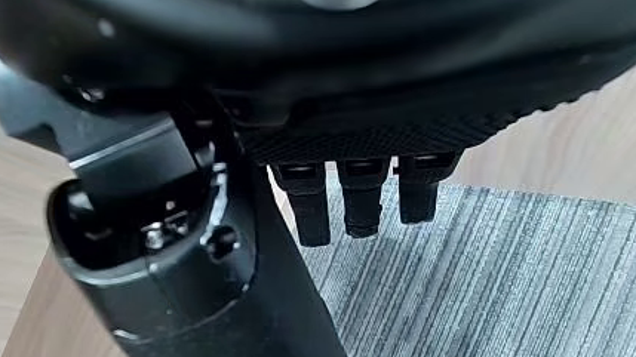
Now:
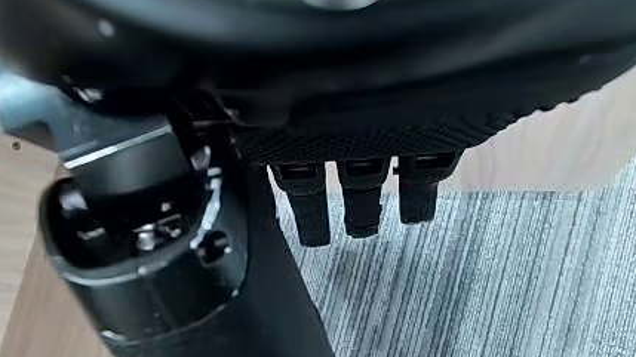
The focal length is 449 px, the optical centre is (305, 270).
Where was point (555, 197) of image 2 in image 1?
[611, 209]
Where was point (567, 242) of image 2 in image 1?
[618, 256]
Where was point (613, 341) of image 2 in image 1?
out of view
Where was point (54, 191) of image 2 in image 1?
on the gripper
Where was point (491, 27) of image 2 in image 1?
on the gripper
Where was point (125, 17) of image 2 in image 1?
on the gripper
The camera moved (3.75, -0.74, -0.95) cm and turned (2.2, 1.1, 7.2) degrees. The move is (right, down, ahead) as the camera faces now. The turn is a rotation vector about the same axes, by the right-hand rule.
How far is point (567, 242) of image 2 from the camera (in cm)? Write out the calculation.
Match in image 1: (618, 256)
Lens distortion: small
With the camera's turn undone = (618, 256) rotated by (-2.2, -1.1, -7.2) degrees = (602, 235)
Shift in x = 602 − 567 = 35 px
Pixels from centre = 602 − 305 = 297 px
Depth = (focal length × move right − pixels from centre × move ahead) ÷ shift = (449 × 3.75 − 297 × (-0.95)) ÷ 35 = (1683.75 − (-282.15)) ÷ 35 = 1965.9 ÷ 35 = 56.2 cm
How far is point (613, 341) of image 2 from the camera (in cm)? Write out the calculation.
Match in image 1: out of view, so can't triangulate
Depth by eye ≈ 54.3 cm
